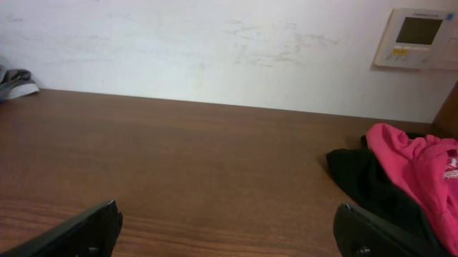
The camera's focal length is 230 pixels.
[request] Tool tip moves 0.1 m along its heading. Still short of the red fabric at x=417, y=160 afterwards?
[reply] Yes.
[request] The red fabric at x=417, y=160, relative to the gripper: left side or right side?
[reply] right
